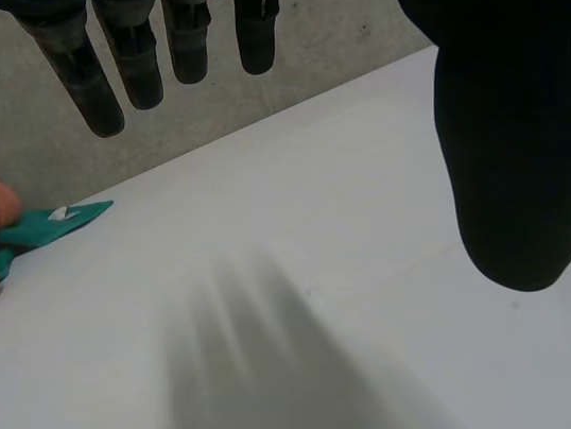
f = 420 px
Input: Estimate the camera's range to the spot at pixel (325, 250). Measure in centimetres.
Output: 29.3 cm
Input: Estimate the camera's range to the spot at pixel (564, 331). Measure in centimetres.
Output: 17.7 cm
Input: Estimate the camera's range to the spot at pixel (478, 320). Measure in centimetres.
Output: 19.6 cm
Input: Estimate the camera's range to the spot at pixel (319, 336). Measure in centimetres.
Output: 22.1 cm
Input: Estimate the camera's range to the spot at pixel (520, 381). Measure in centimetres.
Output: 16.4 cm
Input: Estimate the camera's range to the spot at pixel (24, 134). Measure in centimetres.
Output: 63.0 cm
